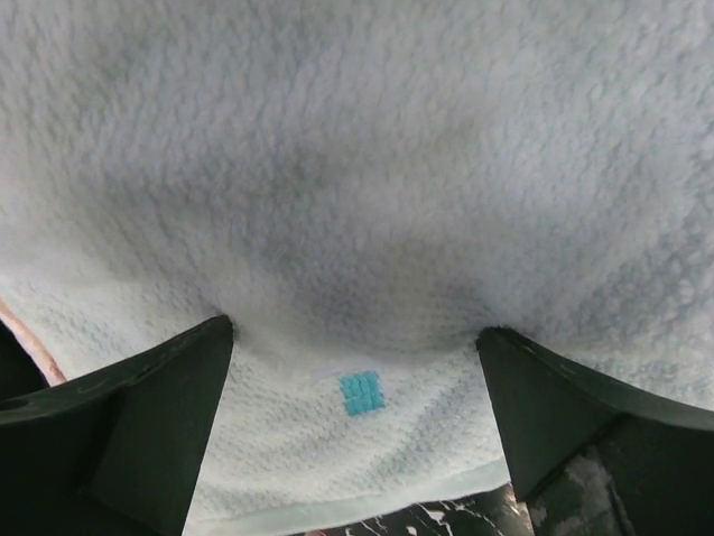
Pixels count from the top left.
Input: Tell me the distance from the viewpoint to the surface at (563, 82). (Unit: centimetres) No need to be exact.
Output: ~10 centimetres
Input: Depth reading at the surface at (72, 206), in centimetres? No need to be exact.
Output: ~12 centimetres
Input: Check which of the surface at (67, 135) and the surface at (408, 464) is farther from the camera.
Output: The surface at (408, 464)
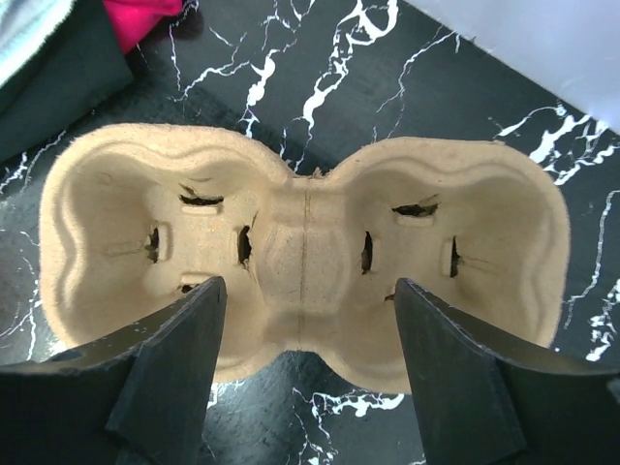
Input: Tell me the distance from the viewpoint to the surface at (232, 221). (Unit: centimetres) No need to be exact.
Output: ~19 centimetres
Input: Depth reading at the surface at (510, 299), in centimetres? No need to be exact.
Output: ~16 centimetres
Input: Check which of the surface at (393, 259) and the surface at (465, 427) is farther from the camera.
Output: The surface at (393, 259)
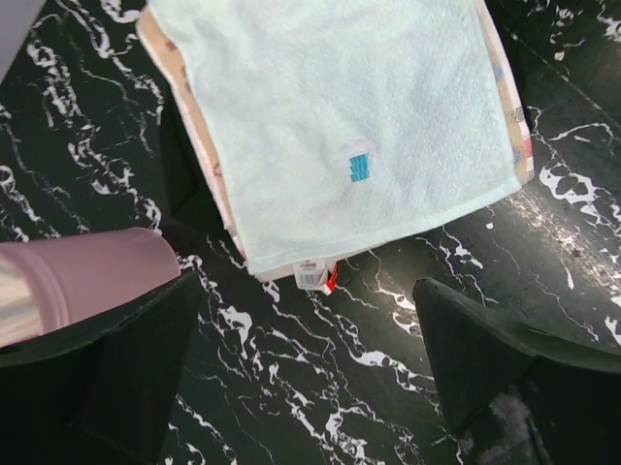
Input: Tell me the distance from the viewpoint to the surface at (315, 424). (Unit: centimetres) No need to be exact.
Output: ~38 centimetres
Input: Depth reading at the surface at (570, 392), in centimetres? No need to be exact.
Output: ~6 centimetres
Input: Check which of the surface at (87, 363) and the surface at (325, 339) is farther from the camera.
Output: The surface at (325, 339)
